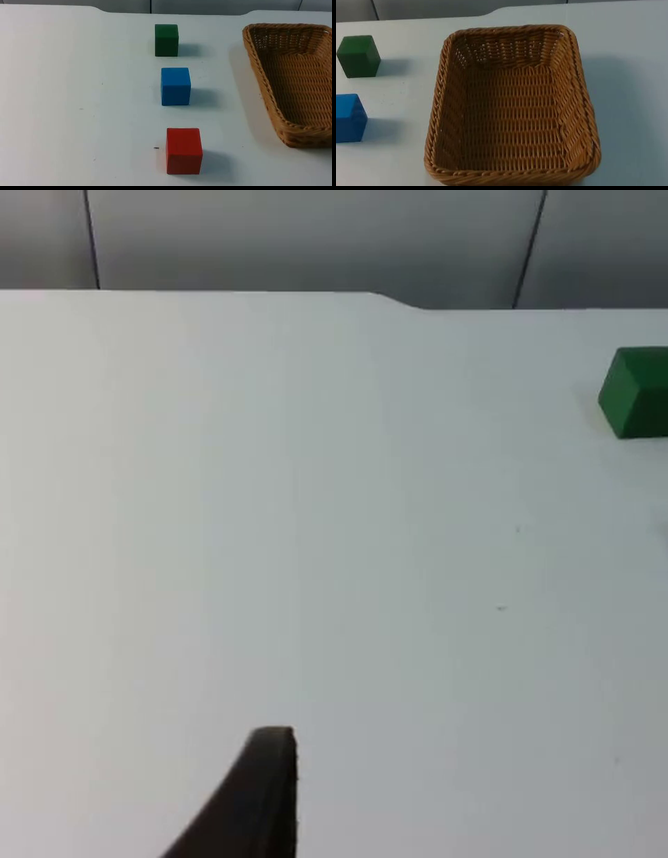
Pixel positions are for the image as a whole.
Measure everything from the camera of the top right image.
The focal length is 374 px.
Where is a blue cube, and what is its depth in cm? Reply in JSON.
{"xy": [340, 118], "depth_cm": 50.7}
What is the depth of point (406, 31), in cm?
72.5
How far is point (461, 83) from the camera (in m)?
0.586
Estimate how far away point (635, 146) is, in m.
0.494
